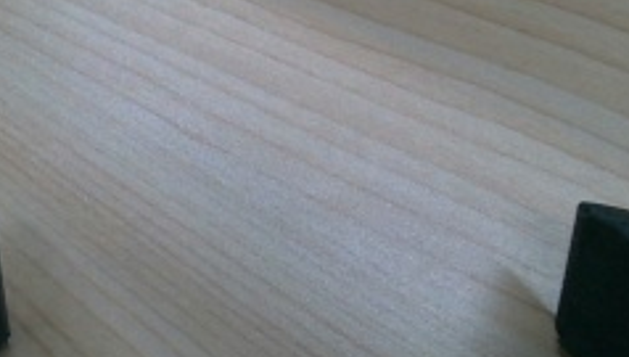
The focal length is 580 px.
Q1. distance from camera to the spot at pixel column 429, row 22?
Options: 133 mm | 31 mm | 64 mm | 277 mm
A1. 133 mm

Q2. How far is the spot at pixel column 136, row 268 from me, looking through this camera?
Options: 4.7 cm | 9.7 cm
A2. 9.7 cm

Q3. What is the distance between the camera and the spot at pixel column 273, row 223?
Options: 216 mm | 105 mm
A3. 105 mm

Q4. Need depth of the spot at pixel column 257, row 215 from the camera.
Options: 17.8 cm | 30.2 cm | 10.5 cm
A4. 10.5 cm

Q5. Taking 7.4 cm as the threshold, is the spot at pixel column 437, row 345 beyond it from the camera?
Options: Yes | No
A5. Yes

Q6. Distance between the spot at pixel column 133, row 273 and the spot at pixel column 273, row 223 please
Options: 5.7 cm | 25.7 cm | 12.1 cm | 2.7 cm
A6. 2.7 cm

